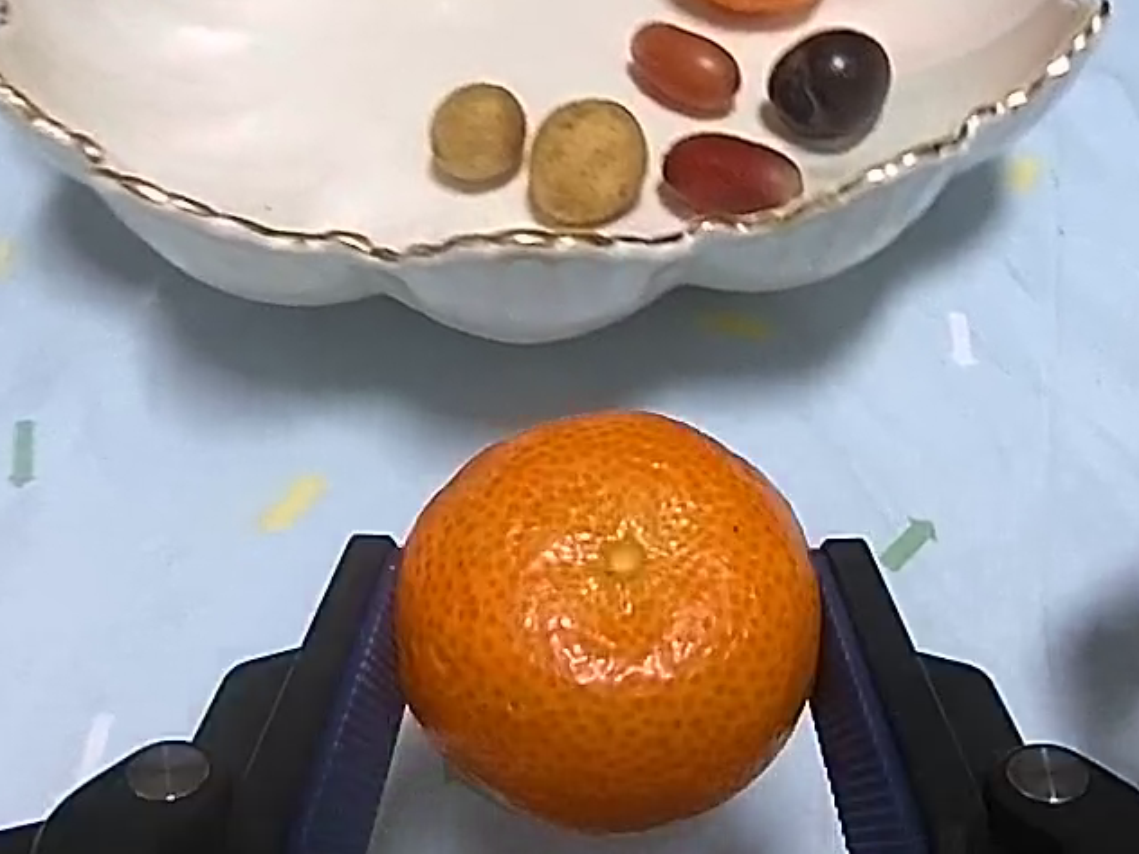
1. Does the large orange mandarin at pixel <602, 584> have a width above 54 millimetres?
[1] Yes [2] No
[2] No
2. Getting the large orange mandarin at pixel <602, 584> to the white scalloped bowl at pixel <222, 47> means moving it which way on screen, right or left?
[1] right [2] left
[2] left
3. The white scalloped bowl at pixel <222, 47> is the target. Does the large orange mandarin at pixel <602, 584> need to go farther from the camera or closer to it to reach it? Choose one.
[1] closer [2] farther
[2] farther
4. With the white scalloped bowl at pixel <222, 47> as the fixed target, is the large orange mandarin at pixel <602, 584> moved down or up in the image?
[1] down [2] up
[2] up
